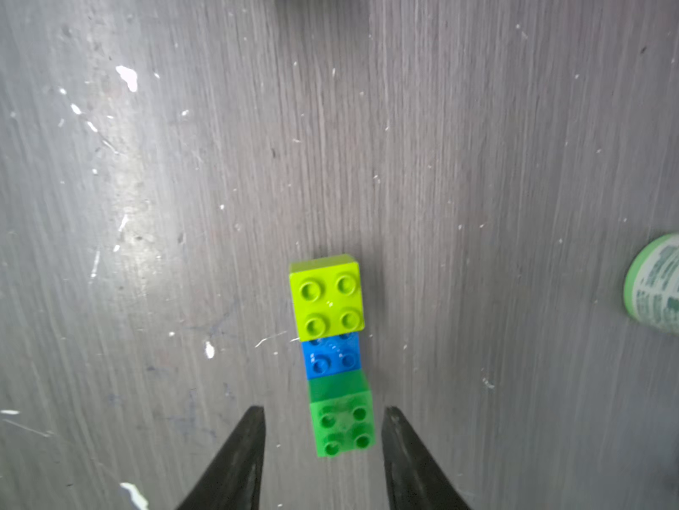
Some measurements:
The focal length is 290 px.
Relative to the camera, the wide blue brick at (x=332, y=357) sits at a depth of 15 cm.
Relative to the camera, the surface at (x=346, y=495) sits at a depth of 20 cm.
Relative to the camera, the dark green brick at (x=343, y=424) sits at a depth of 14 cm.
Relative to the camera, the surface at (x=576, y=162) sits at a depth of 18 cm.
